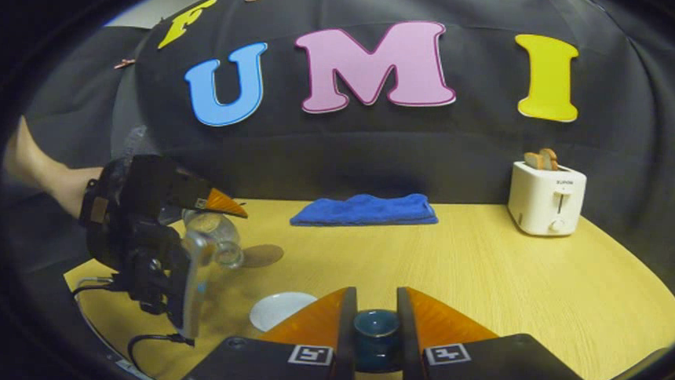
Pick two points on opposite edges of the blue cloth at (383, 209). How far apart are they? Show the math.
Actual size: about 35.2 cm
Edges: (300, 211), (431, 208)
Apparent size = sqrt((431 - 300)^2 + (211 - 208)^2) = 131 px
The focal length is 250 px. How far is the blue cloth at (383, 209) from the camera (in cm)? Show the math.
Distance from the camera = focal length * actual size / apparent size = 250 * 35.2 / 131 = 67.2 cm
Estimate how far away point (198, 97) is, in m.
0.627
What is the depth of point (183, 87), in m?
0.621
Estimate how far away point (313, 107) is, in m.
0.605
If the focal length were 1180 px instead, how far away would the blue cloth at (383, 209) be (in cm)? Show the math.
Distance from the camera = focal length * actual size / apparent size = 1180 * 35.2 / 131 = 317.1 cm
